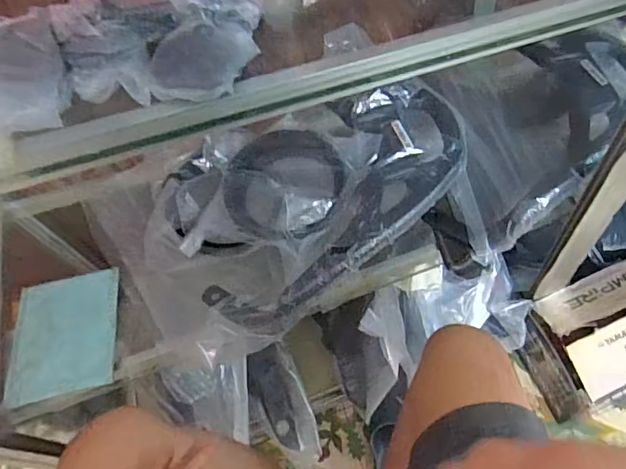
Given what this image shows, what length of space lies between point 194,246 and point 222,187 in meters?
0.083

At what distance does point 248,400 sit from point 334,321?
0.204 m

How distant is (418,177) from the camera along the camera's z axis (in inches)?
24.48

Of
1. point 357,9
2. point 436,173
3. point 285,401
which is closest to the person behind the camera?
point 436,173

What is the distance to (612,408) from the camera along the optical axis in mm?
915

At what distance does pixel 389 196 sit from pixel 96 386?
41.7 centimetres

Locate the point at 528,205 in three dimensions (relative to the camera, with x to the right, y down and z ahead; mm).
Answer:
(273, -36, 593)

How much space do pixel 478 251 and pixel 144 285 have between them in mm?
433

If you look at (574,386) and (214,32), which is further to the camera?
(574,386)

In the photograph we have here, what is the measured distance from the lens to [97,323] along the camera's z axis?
0.699 m

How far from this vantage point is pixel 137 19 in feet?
1.208

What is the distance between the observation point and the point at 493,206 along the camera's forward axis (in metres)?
0.659

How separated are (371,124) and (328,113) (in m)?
0.082

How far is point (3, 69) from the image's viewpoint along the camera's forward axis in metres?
0.345

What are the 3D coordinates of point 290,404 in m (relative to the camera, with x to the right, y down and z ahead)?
(-0.030, 0.303, 0.956)

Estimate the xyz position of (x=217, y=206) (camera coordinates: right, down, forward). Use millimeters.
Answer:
(-116, -39, 684)

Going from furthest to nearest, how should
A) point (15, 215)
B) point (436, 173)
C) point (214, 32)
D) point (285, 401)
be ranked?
1. point (285, 401)
2. point (15, 215)
3. point (436, 173)
4. point (214, 32)

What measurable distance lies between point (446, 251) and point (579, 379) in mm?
359

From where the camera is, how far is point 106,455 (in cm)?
57.1

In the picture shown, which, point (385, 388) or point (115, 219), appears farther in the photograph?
point (385, 388)

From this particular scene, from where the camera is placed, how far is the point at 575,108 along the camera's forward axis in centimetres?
64.2

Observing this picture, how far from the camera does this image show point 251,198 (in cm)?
69.8

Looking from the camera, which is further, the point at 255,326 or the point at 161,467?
the point at 255,326
